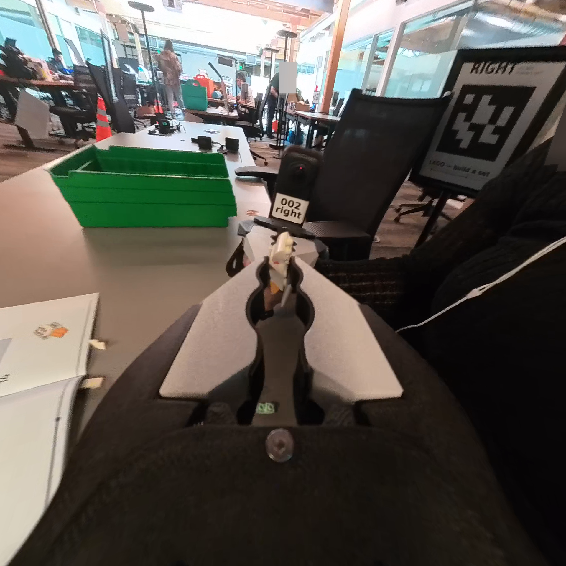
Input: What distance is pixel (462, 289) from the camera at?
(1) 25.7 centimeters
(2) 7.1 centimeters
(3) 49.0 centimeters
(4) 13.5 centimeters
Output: 1
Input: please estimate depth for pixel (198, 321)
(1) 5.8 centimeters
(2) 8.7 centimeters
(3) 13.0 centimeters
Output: 2
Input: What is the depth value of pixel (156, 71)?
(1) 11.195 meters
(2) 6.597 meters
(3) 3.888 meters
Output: 3
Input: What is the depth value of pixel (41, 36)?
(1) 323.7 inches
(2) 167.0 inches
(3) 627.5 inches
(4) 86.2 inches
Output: 2
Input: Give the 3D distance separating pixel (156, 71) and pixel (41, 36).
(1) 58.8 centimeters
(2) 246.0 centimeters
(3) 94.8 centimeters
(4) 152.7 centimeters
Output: 2
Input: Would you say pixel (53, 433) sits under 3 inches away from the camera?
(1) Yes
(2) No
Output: 2
